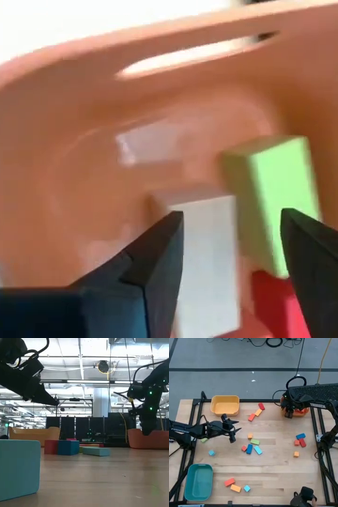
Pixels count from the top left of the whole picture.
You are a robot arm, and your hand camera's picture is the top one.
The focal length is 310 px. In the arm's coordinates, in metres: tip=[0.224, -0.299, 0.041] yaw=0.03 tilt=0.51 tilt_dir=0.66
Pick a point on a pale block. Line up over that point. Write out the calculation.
Pale block: pixel (203, 253)
Where the gripper would land: (209, 213)
Gap right in the picture ≈ -0.003 m
Gap up in the picture ≈ -0.017 m
Picture right, in the arm's axes = (cos(yaw), sin(yaw)) = (cos(0.03), sin(0.03)) = (1.000, 0.030)
Picture up, in the arm's axes = (-sin(yaw), cos(yaw)) = (-0.030, 1.000)
Move = gap right * picture right + gap up * picture up = -0.003 * (1.000, 0.030) + (-0.017) * (-0.030, 1.000) = (-0.002, -0.017) m
New position = tip + move = (0.224, -0.299) + (-0.002, -0.017) = (0.222, -0.316) m
Distance to move = sqrt((-0.002)^2 + (-0.017)^2) = 0.017 m
Lined up to begin with (within 0.02 m)? 0.017 < 0.02, so yes
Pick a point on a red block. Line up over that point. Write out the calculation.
Red block: pixel (278, 310)
Where the gripper would land: (209, 213)
Gap right in the picture ≈ 0.039 m
Gap up in the picture ≈ -0.052 m
Picture right, in the arm's axes = (cos(yaw), sin(yaw)) = (cos(0.03), sin(0.03)) = (1.000, 0.030)
Picture up, in the arm's axes = (-sin(yaw), cos(yaw)) = (-0.030, 1.000)
Move = gap right * picture right + gap up * picture up = 0.039 * (1.000, 0.030) + (-0.052) * (-0.030, 1.000) = (0.041, -0.051) m
New position = tip + move = (0.224, -0.299) + (0.041, -0.051) = (0.265, -0.350) m
Distance to move = sqrt(0.041^2 + (-0.051)^2) = 0.065 m
Lined up to begin with (within 0.02 m)? 0.065 >= 0.02, so no
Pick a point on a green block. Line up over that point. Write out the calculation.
Green block: pixel (273, 203)
Where the gripper would land: (209, 213)
Gap right in the picture ≈ 0.028 m
Gap up in the picture ≈ 0.002 m
Picture right, in the arm's axes = (cos(yaw), sin(yaw)) = (cos(0.03), sin(0.03)) = (1.000, 0.030)
Picture up, in the arm's axes = (-sin(yaw), cos(yaw)) = (-0.030, 1.000)
Move = gap right * picture right + gap up * picture up = 0.028 * (1.000, 0.030) + 0.002 * (-0.030, 1.000) = (0.028, 0.003) m
New position = tip + move = (0.224, -0.299) + (0.028, 0.003) = (0.252, -0.296) m
Distance to move = sqrt(0.028^2 + 0.003^2) = 0.028 m
Lined up to begin with (within 0.02 m)? 0.028 >= 0.02, so no
